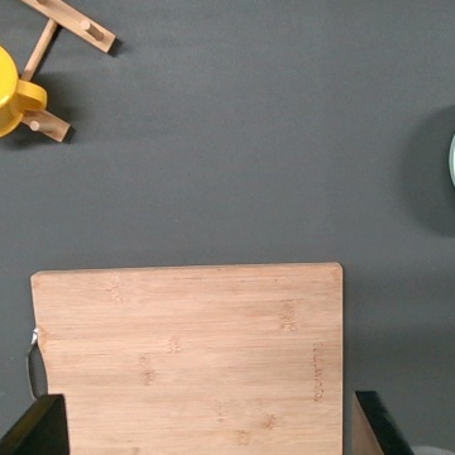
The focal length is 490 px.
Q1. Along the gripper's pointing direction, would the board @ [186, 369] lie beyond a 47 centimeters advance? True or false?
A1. false

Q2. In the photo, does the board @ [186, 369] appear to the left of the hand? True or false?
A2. true

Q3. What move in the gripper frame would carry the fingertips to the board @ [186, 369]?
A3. left: 5.2 centimeters; down: 11.3 centimeters; forward: 36.3 centimeters

